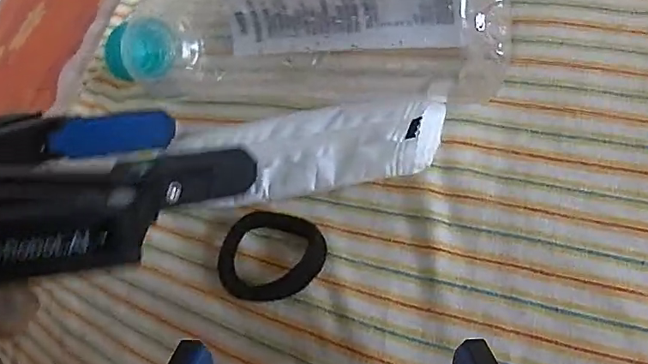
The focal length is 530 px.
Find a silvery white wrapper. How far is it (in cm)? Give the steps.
Position in the image: (334, 152)
Endpoints: (306, 110), (316, 196)
Span in the image = sqrt((316 - 306)**2 + (196 - 110)**2) = 87 px
Physical span ~ 2.8 cm
Distance = focal length * physical span / span in the image = 530 * 2.8 / 87 = 17.1 cm
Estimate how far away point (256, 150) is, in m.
0.175
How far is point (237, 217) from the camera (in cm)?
20.1
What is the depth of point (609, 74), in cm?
15.2
